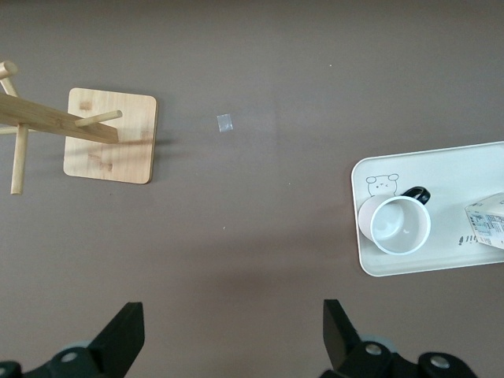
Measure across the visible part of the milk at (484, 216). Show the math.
Real span ~ 8.2 cm
Opposite edges: (484, 198), (484, 243)
Apparent span = 243 - 198 = 45 px
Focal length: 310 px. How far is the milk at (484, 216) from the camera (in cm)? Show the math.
Depth = focal length * real span / apparent span = 310 * 8.2 / 45 = 56.5 cm
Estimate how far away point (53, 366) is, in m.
0.099
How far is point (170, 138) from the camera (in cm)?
56.1
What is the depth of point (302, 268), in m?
0.569
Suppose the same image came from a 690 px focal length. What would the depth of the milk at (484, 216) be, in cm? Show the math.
Depth = focal length * real span / apparent span = 690 * 8.2 / 45 = 125.7 cm
